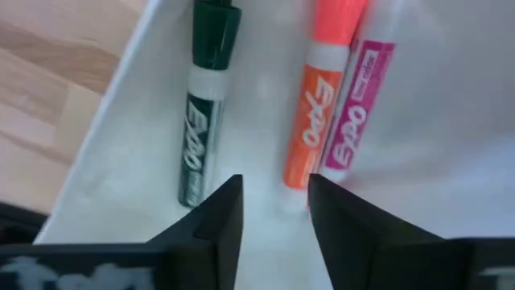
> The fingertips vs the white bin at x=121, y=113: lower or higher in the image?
lower
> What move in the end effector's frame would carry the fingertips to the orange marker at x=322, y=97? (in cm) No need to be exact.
right: 2, then up: 3, then forward: 2
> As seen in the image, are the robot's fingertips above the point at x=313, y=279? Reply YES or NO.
YES
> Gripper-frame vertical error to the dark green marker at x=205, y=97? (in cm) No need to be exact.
up: 3
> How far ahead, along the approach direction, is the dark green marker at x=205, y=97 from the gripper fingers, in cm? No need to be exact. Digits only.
2
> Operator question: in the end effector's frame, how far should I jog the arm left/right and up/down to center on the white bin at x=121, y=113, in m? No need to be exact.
left: 0.08, then up: 0.02
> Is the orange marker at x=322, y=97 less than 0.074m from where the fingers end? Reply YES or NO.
YES
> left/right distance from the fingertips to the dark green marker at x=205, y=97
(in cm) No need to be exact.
left: 3
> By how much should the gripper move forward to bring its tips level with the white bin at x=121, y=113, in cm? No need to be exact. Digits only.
4
